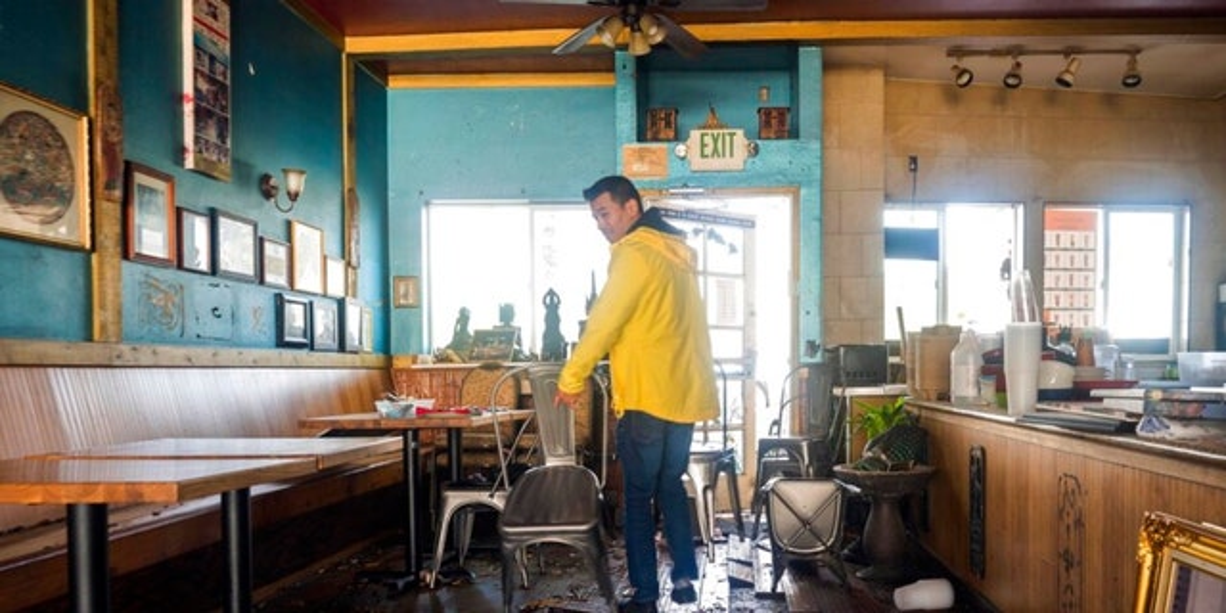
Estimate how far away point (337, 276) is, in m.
6.15
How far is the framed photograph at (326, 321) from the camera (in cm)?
589.1
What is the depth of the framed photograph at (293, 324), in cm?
535.9
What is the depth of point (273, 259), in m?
5.23
